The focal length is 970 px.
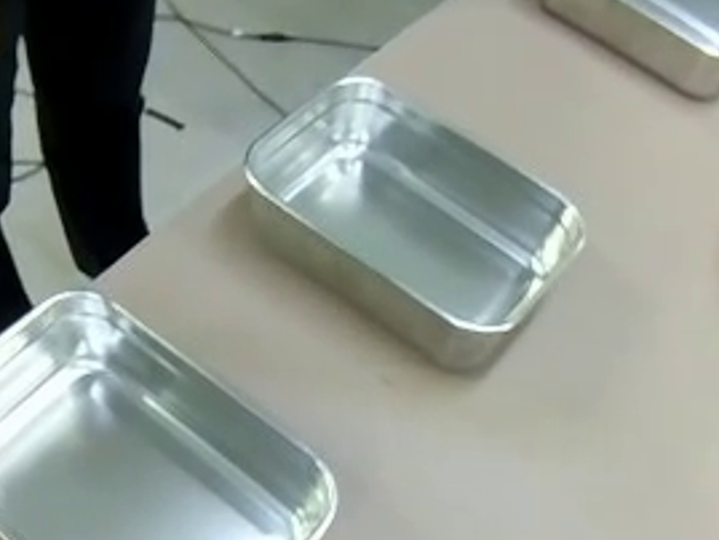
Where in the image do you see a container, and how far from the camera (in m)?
[124,471], 0.490 m

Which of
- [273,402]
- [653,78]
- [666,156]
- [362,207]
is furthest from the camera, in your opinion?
[653,78]

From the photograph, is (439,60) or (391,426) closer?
(391,426)

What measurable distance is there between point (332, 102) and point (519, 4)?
0.892 ft

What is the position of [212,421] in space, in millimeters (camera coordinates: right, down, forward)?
(-74, 76, 485)

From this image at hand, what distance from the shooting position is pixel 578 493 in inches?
20.65

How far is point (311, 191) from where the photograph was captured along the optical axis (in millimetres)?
625

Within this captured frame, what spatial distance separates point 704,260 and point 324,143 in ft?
0.895

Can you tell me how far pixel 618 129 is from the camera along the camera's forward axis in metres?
0.720

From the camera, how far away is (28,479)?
18.77 inches

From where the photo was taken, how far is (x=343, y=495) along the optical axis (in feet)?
1.644

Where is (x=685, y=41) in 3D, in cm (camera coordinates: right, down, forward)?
(25.5, -18.3, 72.3)

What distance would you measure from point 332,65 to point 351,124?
1.461 metres

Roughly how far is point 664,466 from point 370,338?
0.190 meters

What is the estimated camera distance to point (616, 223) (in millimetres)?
659

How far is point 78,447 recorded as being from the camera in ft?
1.619

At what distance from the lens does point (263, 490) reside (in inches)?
19.17
